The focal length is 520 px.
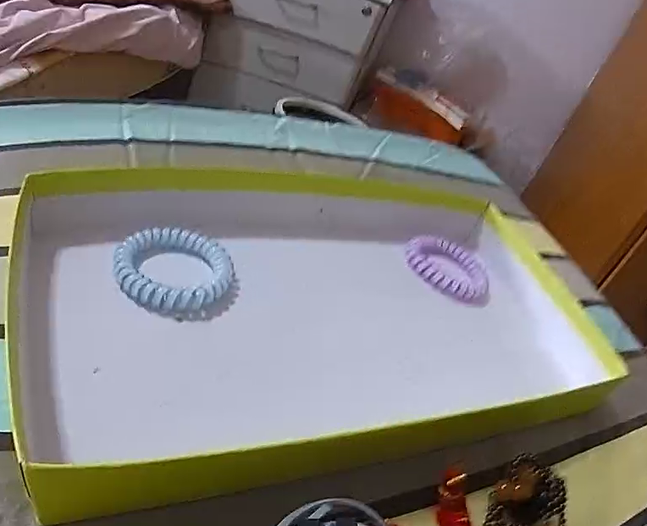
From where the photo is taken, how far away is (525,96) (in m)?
1.539

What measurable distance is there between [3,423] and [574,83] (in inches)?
68.10

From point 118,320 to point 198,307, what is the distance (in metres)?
0.034

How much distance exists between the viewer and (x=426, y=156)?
45.5cm

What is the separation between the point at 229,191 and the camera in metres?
0.262

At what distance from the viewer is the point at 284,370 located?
20.5 cm

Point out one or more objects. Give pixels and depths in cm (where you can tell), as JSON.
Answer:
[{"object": "lime-green cardboard tray", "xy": [253, 476], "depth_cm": 15.0}, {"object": "grey looped cord", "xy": [312, 514]}]

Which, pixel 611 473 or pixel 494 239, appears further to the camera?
pixel 494 239

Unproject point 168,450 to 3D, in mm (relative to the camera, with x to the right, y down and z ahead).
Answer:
(-53, 60, 160)

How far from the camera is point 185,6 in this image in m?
1.057

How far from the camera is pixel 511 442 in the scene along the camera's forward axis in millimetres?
220

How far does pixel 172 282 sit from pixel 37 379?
3.07 inches

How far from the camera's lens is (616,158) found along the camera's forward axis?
3.493 ft

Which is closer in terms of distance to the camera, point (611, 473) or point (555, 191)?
point (611, 473)

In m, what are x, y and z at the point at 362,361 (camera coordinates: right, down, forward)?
(0.017, 0.043, 0.225)

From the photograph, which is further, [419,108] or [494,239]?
[419,108]

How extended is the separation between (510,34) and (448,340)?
1.510 m

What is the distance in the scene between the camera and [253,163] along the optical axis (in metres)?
0.340
